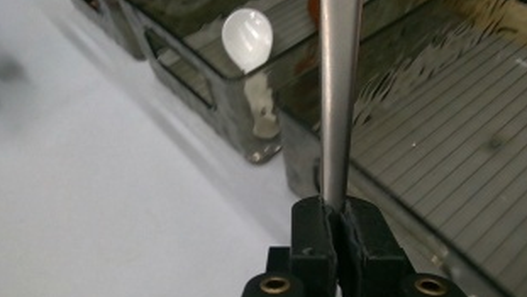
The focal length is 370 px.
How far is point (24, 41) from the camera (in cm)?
37.5
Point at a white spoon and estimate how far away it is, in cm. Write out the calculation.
Position in the image: (246, 28)
Edge pixels: (226, 49), (270, 27)
Apparent size = √((270 − 226)² + (49 − 27)²) = 49 px
True size ≈ 4.3 cm
Depth = focal length × true size ÷ apparent size = 370 × 4.3 ÷ 49 = 32.5 cm
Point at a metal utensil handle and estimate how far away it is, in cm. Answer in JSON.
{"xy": [346, 43], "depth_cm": 7.8}
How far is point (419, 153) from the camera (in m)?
0.253
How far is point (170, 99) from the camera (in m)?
0.305
